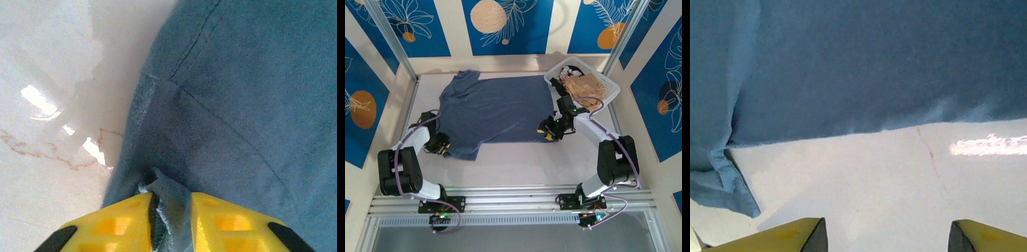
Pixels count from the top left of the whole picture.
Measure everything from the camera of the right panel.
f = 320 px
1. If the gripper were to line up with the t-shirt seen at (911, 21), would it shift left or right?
right
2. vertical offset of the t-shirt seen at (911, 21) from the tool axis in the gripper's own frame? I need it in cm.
up: 4.6 cm
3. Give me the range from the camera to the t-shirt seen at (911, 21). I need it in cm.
roughly 14.8 cm
